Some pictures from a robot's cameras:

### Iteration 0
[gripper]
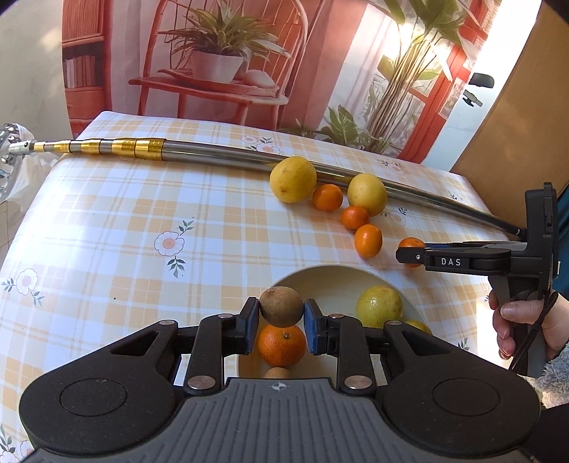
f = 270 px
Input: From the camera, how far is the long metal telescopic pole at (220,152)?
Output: 13.0 inches
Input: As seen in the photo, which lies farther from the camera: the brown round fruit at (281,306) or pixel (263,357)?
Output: pixel (263,357)
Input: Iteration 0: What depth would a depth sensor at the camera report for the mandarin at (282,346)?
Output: 7.3 inches

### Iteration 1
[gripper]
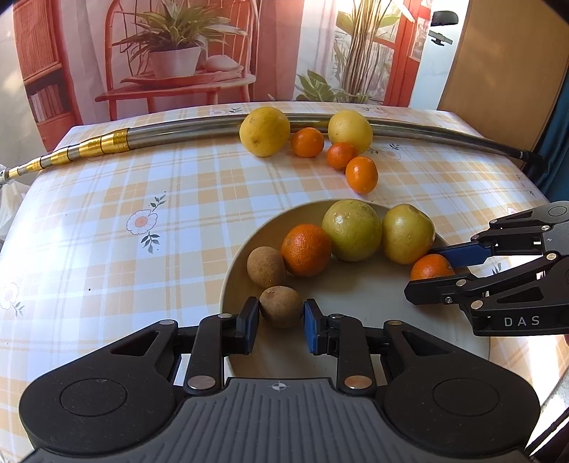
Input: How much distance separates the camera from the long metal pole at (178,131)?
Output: 11.7 inches
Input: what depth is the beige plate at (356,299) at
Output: 7.3 inches
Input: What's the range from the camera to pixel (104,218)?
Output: 8.7 inches
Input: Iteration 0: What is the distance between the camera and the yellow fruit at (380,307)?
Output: 8.6 inches
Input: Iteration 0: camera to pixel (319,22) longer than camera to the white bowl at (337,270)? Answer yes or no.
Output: yes
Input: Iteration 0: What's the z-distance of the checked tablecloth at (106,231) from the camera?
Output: 9.4 inches
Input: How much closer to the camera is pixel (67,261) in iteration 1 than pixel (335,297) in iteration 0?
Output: 2.8 inches
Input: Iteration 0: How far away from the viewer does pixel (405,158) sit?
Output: 30.7 inches
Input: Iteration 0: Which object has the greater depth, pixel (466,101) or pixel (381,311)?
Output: pixel (466,101)
